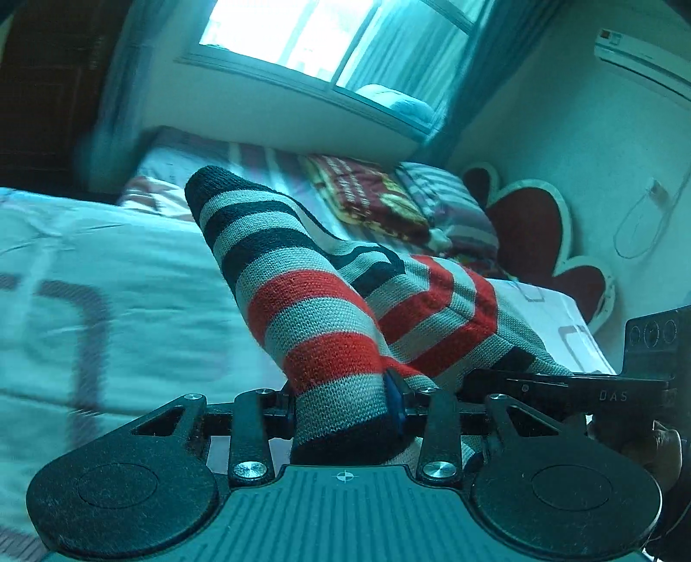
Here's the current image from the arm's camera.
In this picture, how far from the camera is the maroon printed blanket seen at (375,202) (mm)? 1394
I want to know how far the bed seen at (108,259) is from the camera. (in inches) 11.1
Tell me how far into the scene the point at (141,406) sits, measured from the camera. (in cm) 20.8
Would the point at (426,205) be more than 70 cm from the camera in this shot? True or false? True.
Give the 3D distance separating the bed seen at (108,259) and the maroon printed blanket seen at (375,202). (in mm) 1241
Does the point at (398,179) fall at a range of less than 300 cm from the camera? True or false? True.
